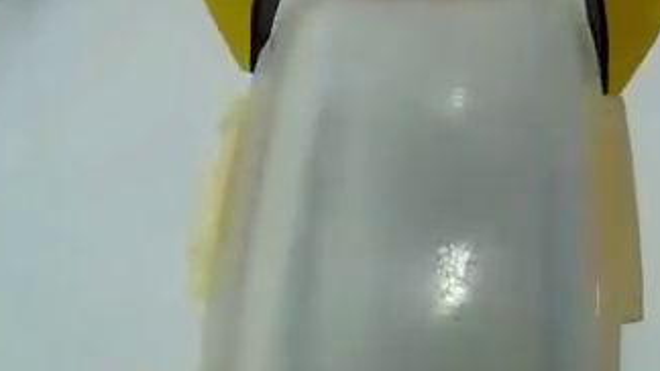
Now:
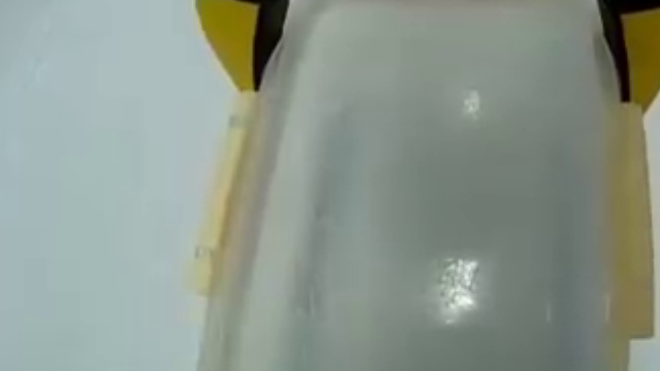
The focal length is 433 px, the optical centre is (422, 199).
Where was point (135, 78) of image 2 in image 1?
[75, 301]
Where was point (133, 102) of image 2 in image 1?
[81, 337]
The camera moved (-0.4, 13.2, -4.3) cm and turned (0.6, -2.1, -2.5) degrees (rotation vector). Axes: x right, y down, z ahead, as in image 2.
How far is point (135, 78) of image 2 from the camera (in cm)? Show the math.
Match in image 1: (75, 301)
Lens distortion: too large to triangulate
Estimated depth ≈ 23.2 cm
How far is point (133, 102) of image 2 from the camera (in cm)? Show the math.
Match in image 1: (81, 337)
Lens distortion: too large to triangulate
Estimated depth ≈ 22.5 cm
